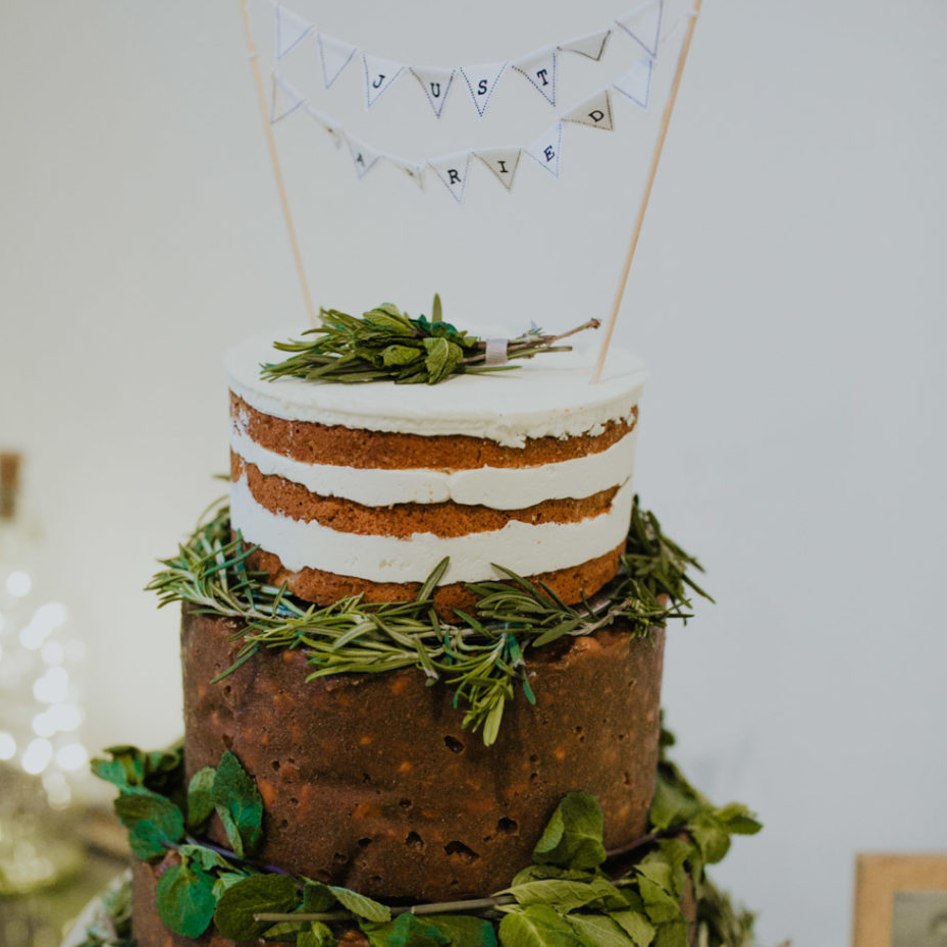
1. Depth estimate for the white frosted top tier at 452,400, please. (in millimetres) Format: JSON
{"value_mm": 732}
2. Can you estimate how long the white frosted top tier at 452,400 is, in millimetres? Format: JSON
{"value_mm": 165}
